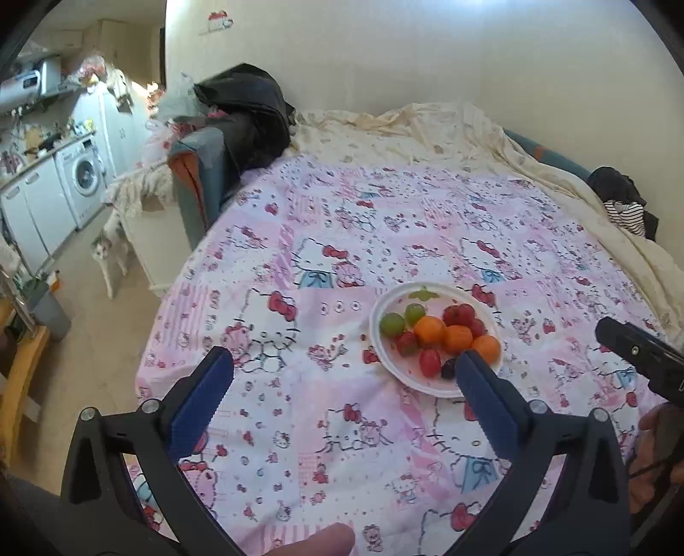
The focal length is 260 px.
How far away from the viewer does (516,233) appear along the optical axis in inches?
22.22

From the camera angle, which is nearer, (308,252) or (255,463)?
(255,463)

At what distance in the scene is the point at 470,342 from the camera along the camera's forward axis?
12.51 inches

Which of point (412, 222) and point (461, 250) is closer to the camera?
point (461, 250)

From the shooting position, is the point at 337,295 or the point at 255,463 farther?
the point at 337,295

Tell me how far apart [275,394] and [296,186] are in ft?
1.628

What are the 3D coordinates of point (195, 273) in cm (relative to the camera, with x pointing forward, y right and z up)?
(34.8, -22.2, 0.2)

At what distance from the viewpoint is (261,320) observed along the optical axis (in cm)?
32.8

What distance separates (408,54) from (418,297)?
1.614m

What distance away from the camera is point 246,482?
0.177 meters

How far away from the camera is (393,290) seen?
0.386 m

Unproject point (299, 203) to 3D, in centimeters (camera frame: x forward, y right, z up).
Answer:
(55.4, -9.7, 15.4)

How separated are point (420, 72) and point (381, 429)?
5.898ft

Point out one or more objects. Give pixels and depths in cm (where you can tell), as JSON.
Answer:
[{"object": "washing machine", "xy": [86, 175]}, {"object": "white plate", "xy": [385, 364], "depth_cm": 29.1}, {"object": "pink Hello Kitty sheet", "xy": [385, 223], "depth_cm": 56.2}, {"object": "strawberry", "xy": [407, 343], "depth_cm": 31.6}, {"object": "cream blanket", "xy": [428, 128], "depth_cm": 123.5}]

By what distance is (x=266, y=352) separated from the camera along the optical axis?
0.307 m

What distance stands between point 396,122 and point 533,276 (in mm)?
1213

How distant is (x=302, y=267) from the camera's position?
414 mm

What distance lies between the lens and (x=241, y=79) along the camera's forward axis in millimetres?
915
